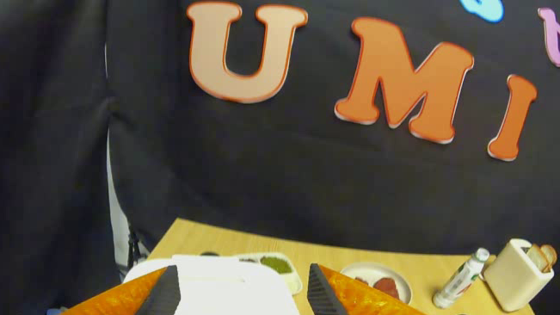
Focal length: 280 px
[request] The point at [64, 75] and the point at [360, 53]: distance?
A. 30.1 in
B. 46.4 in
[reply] A
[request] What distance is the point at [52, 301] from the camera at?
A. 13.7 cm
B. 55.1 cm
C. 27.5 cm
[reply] B
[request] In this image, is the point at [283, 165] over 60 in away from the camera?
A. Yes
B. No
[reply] B
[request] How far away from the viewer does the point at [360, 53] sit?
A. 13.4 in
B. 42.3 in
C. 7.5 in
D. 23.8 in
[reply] D
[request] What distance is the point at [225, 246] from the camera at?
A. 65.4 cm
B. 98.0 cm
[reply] A
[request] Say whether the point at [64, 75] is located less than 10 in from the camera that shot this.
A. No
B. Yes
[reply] A
